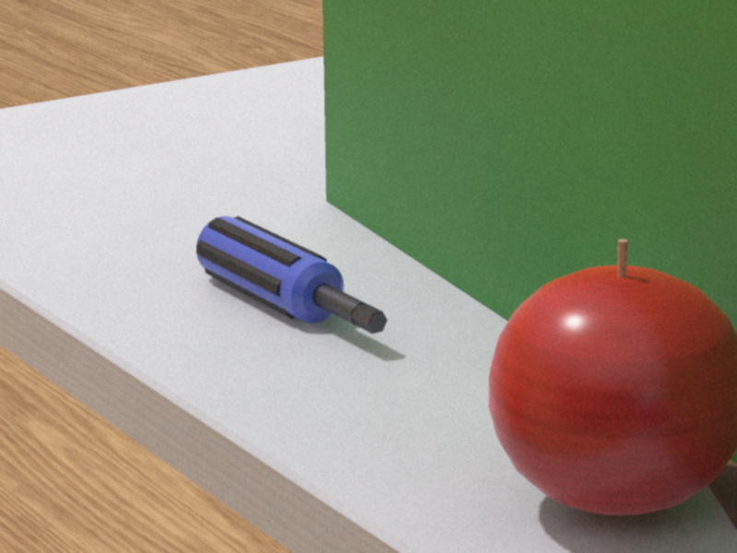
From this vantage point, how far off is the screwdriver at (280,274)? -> About 75.0cm.
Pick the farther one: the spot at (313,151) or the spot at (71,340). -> The spot at (313,151).
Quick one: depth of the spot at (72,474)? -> About 260.6cm.
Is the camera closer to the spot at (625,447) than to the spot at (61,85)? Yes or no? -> Yes.
